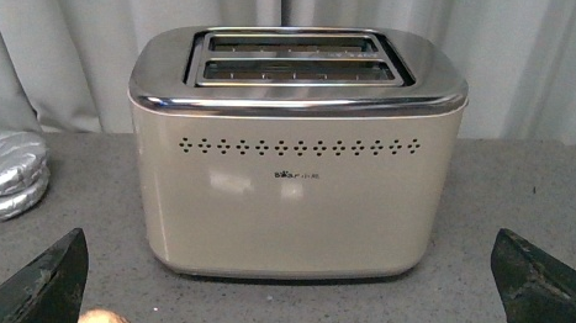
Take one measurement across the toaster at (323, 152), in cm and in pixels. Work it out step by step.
Actual size ≈ 22.8 cm
Endpoints: (138, 152), (450, 152)
Size in the image = 450 - 138 = 312 px
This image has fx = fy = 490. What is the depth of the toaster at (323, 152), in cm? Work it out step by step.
Distance from the camera = focal length * actual size / size in the image = 490 * 22.8 / 312 = 35.8 cm
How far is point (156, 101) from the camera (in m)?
0.337
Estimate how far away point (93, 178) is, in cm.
55.7
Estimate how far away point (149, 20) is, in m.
0.557
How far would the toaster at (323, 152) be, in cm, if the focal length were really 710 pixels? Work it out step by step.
Distance from the camera = focal length * actual size / size in the image = 710 * 22.8 / 312 = 51.9 cm
